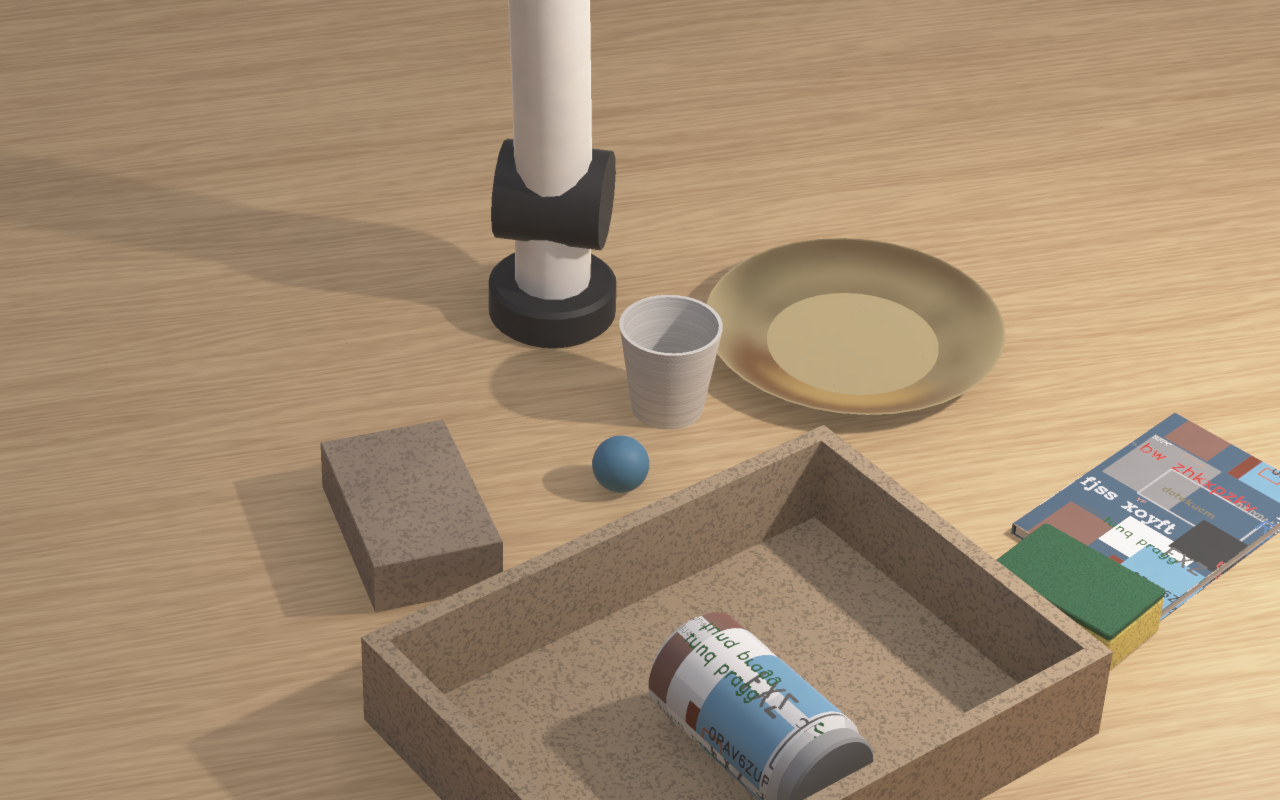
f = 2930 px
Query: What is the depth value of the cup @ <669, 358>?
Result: Looks like 219cm.
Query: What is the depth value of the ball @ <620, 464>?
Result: Looks like 216cm.
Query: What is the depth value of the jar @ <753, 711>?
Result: Looks like 189cm.
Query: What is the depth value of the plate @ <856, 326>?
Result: Looks like 236cm.
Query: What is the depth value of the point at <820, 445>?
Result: Looks like 212cm.
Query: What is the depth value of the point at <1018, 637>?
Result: Looks like 201cm.
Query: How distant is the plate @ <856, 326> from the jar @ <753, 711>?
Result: roughly 54cm
